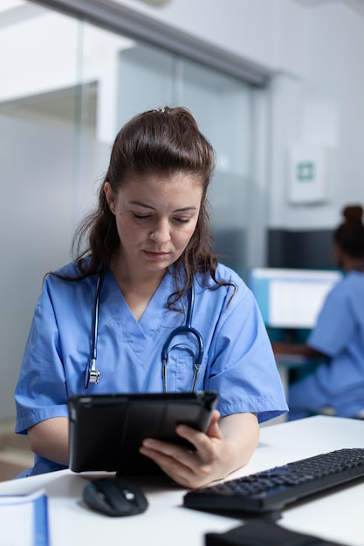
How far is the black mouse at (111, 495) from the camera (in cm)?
92.9
